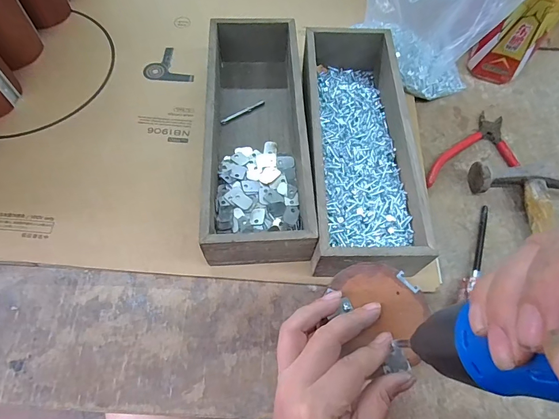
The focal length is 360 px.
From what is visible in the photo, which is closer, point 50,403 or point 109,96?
point 50,403

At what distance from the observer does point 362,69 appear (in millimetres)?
472

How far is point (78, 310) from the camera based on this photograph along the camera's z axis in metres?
0.347

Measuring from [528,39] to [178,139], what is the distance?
1.419 feet

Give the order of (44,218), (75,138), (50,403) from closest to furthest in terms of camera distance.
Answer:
1. (50,403)
2. (44,218)
3. (75,138)

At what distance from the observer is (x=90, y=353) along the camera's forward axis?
32.9 centimetres

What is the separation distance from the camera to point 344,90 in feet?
1.416

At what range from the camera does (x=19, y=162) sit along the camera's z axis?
15.79 inches

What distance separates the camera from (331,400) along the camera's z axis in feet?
0.684

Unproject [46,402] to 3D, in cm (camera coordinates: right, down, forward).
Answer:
(-19.8, 16.4, 31.1)

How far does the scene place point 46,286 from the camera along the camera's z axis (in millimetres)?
357

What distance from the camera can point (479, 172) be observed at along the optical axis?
1.311 ft

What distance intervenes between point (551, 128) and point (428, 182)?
20.5 centimetres

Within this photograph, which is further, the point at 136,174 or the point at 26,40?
the point at 26,40

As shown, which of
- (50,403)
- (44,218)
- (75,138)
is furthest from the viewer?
(75,138)

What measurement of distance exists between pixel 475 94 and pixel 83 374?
554 mm

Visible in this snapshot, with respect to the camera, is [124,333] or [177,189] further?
[177,189]

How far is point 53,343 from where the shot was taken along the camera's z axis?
33.1cm

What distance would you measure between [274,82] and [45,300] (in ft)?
1.146

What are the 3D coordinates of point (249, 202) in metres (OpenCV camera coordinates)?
(-0.031, -0.007, 0.374)

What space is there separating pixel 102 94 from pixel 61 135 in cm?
7.2

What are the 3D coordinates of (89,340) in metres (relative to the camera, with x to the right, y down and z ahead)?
(-0.174, 0.120, 0.334)

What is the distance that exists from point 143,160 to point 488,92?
1.495ft
